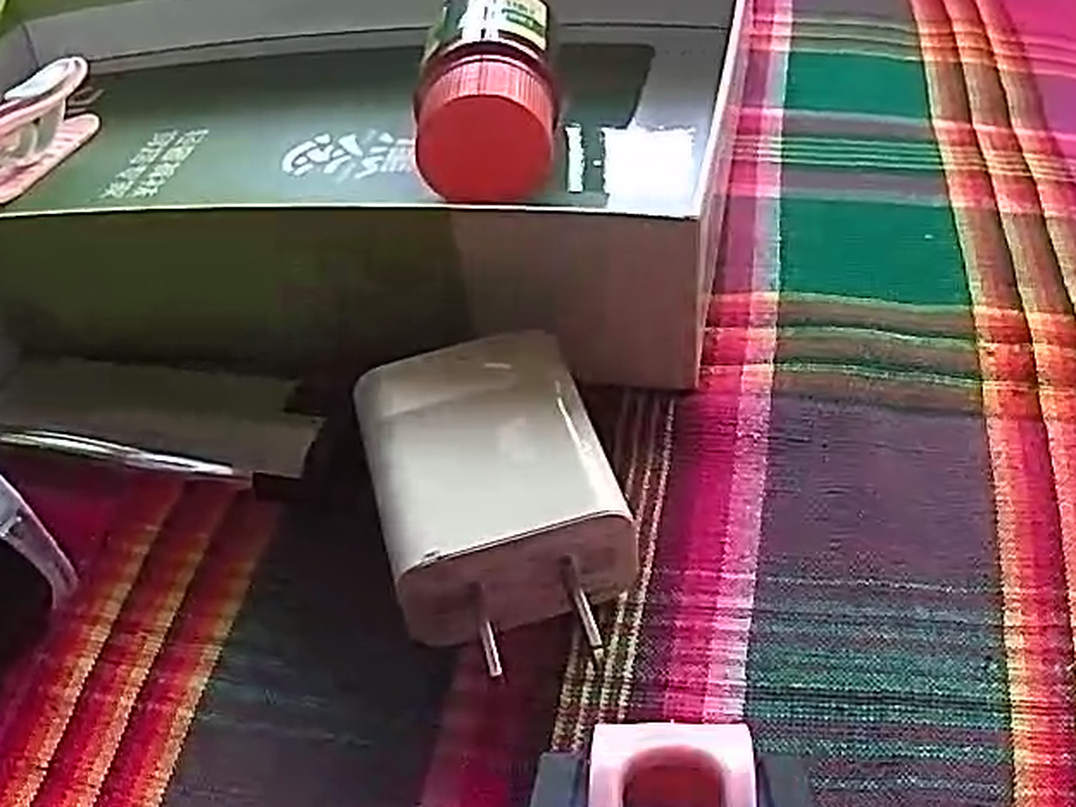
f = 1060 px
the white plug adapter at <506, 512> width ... 3.1 cm
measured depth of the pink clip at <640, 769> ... 11.1 cm
